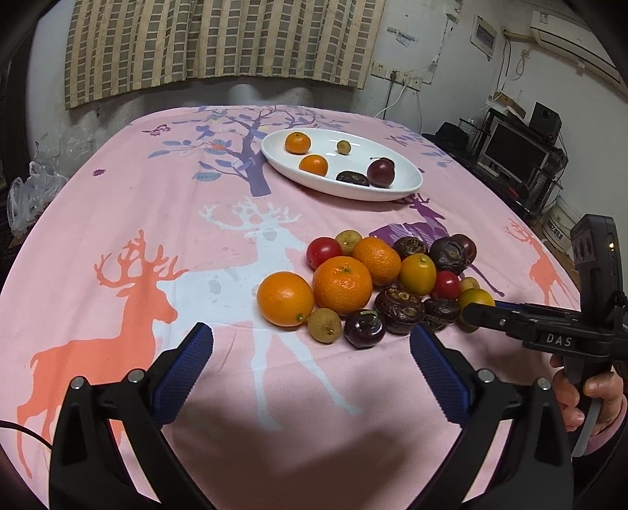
Give me the range from the camera to the spot at [375, 138]. [centimetres] The spot at [375, 138] has a depth from the camera of 56.2 centimeters.
Give me the range from the camera to the spot at [269, 186]. [centimetres] The spot at [269, 186] has a depth from the camera of 29.3 centimeters.
Give me the range from the camera to the spot at [502, 314]. [centimetres] The spot at [502, 314] has a depth from the camera of 14.1 centimeters.
Give me the range from the camera to the spot at [177, 432]. [centimetres] The spot at [177, 432] has a depth from the camera of 9.7 centimeters.
Give me the range from the camera to the spot at [121, 195]. [centimetres] The spot at [121, 195] has a depth from the camera of 23.1 centimeters.
Give me the range from the camera to the spot at [154, 201]. [centimetres] The spot at [154, 201] has a depth from the camera of 23.5 centimeters.
